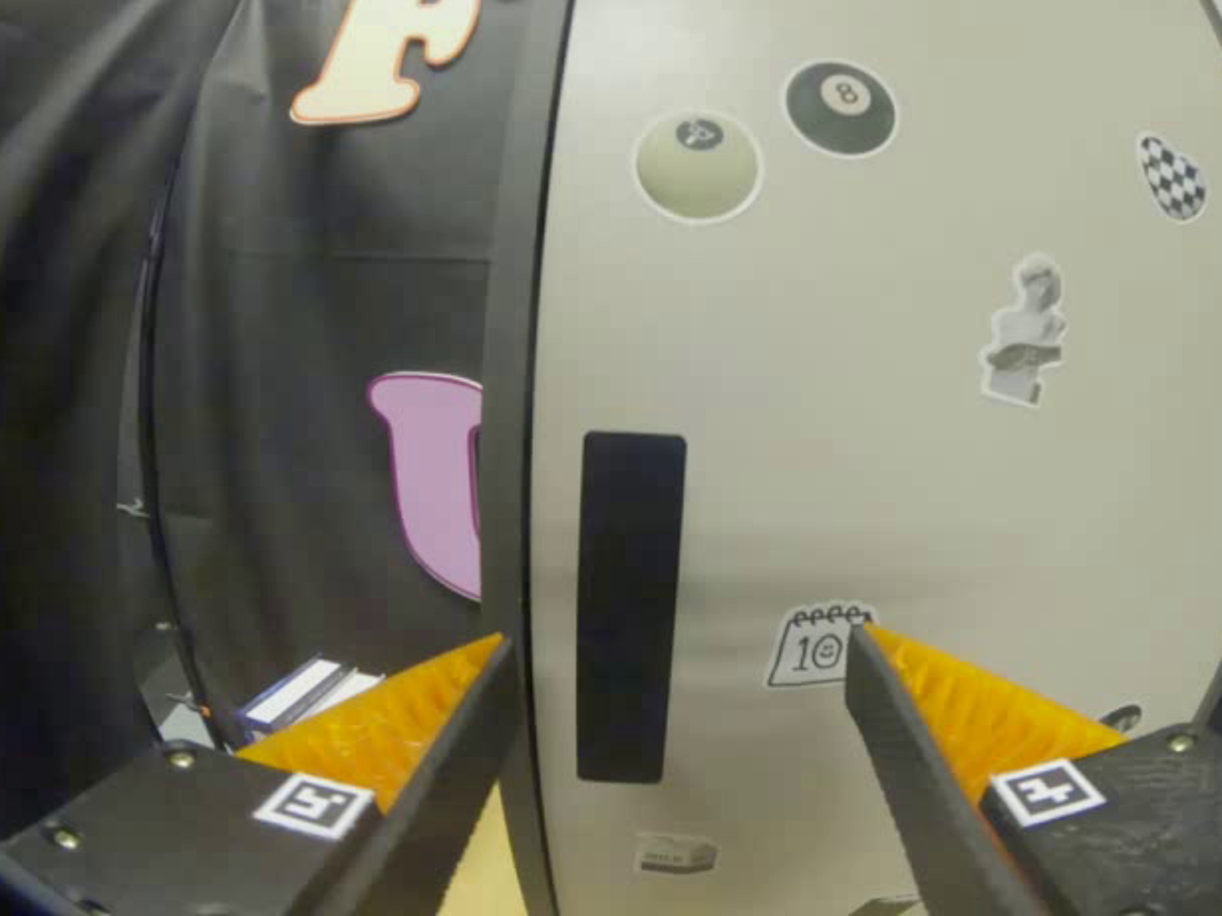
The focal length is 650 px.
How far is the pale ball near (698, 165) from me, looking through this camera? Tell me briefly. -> Close to 21.8 centimeters.
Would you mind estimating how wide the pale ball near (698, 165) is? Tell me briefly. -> Around 4.4 centimeters, I'd say.
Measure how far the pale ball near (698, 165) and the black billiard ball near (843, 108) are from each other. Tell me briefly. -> Estimated: 6.5 centimeters.
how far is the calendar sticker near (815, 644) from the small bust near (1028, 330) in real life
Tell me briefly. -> Around 16.0 centimeters, point to point.
